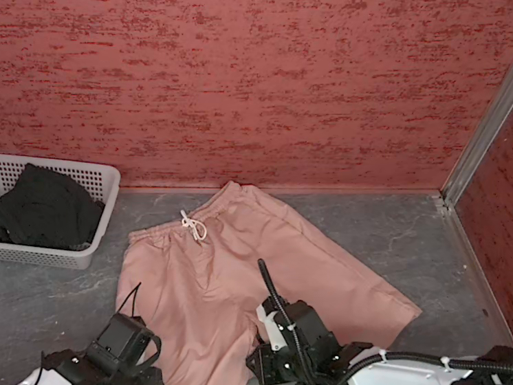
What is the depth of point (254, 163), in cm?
119.9
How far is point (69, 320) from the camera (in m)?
1.01
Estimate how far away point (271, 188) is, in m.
1.26
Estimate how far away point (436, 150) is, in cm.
117.6
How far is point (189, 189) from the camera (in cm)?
127.6
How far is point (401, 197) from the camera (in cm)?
123.3
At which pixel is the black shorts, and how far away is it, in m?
(29, 212), 1.080 m
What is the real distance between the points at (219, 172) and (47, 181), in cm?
41.2
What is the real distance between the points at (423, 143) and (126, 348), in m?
0.87
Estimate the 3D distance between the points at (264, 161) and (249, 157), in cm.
3.7
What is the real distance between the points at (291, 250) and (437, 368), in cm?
58.0
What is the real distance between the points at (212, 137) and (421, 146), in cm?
49.1
